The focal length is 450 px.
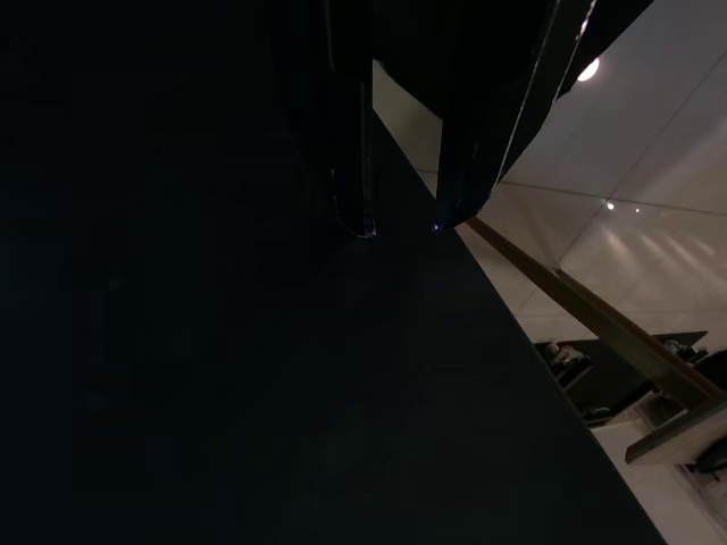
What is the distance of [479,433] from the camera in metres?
0.099

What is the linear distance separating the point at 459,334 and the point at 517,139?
0.049 m

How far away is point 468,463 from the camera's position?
0.311 ft

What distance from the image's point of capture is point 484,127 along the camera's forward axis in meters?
0.074

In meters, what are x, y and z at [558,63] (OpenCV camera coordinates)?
(0.029, -0.033, 0.068)

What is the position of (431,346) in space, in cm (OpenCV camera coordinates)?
(1.5, 1.5, 10.5)

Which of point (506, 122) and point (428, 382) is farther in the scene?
point (428, 382)

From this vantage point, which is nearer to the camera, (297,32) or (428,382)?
(297,32)

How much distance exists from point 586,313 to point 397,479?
84.6 cm

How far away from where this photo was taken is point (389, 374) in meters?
0.098

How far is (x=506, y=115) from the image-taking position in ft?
0.235

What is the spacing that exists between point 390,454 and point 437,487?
0.012m

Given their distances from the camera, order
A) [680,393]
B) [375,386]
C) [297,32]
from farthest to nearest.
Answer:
[680,393], [375,386], [297,32]

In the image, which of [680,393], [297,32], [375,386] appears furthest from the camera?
[680,393]

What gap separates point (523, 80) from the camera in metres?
0.067

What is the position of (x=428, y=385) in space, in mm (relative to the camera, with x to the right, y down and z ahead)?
(14, 23, 100)

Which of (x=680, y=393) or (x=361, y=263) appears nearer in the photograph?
(x=361, y=263)

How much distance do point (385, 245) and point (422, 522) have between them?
0.064 metres

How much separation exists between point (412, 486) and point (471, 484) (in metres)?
0.013

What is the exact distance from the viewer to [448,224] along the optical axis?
93 millimetres

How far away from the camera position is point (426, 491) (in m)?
0.090

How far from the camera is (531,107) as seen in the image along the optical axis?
0.242ft
